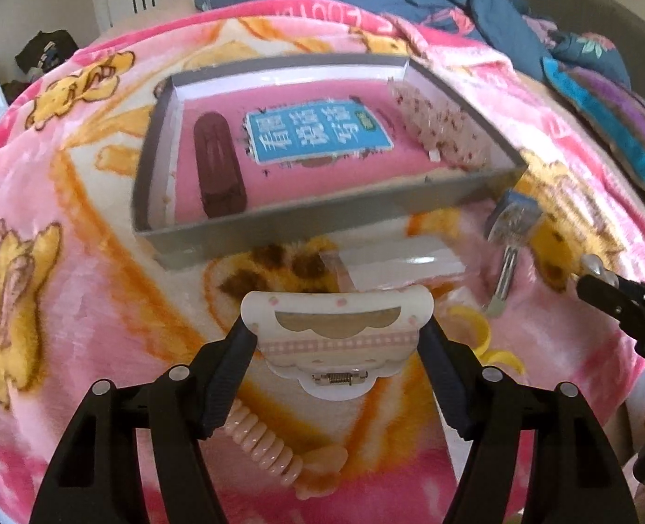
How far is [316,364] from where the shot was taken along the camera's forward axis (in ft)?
0.372

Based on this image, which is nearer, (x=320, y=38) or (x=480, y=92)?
(x=480, y=92)

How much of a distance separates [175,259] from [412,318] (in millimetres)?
136

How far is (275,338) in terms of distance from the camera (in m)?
0.106

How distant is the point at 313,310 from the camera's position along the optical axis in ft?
0.351

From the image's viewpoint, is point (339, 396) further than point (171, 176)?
No

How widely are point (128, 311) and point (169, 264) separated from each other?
0.134ft

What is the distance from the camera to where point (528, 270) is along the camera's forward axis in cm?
14.6

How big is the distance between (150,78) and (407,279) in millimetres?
424

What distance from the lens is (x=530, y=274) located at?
146 millimetres

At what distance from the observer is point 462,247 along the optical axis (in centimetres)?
19.1

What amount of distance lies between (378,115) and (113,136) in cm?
28.6

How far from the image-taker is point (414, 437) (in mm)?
126

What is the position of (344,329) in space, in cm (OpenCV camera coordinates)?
(0.8, 2.6, 10.7)

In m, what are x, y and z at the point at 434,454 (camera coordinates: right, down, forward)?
(0.059, 0.106, 0.122)

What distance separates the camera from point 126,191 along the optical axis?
0.194m

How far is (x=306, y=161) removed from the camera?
218 millimetres

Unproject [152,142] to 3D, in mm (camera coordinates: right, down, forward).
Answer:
(-136, -93, 185)

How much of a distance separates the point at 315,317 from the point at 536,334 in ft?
0.527

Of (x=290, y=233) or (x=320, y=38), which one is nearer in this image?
(x=290, y=233)

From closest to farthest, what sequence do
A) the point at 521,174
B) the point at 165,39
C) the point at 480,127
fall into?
1. the point at 521,174
2. the point at 480,127
3. the point at 165,39

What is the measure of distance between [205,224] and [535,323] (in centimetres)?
22.2

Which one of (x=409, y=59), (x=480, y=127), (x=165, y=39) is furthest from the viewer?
(x=165, y=39)
